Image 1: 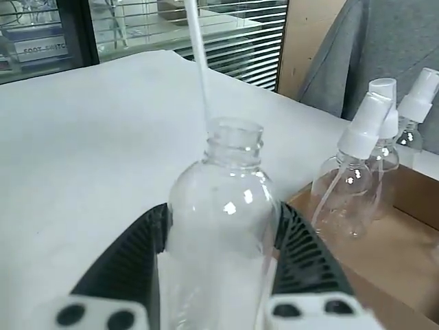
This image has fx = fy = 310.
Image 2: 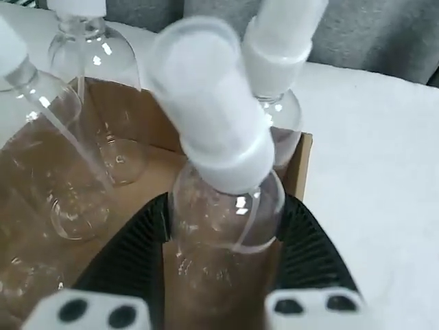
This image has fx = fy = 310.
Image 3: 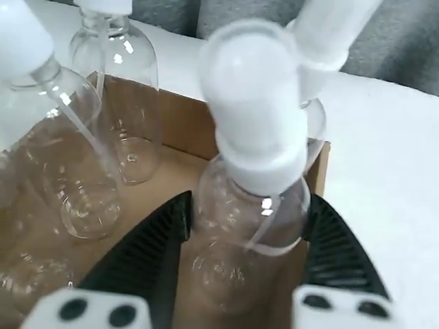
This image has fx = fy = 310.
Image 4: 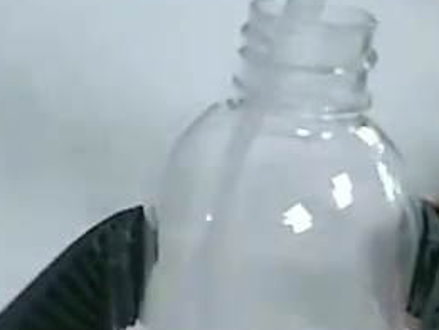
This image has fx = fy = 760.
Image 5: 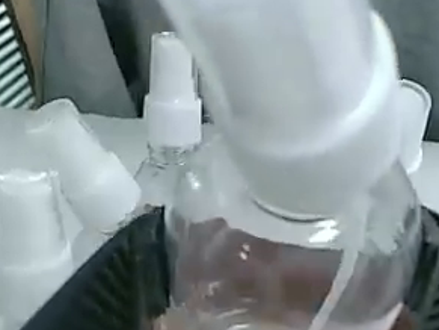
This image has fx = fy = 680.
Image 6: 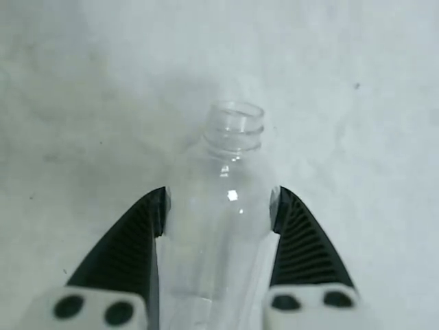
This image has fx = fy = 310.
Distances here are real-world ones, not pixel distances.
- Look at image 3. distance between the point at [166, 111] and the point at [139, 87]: 0.046 m
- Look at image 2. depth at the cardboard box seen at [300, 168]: 0.167 m
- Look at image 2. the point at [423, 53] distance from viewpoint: 0.304 m
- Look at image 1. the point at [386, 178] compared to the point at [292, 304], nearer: The point at [292, 304]
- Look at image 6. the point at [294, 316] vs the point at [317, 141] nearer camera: The point at [294, 316]
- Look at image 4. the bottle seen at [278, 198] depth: 0.117 m
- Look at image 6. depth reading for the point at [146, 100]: 0.146 m
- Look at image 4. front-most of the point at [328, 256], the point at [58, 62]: The point at [328, 256]
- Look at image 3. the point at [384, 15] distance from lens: 0.270 m
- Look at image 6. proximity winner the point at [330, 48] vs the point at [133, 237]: The point at [133, 237]
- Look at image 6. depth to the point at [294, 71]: 0.143 m
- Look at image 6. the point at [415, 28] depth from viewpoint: 0.140 m
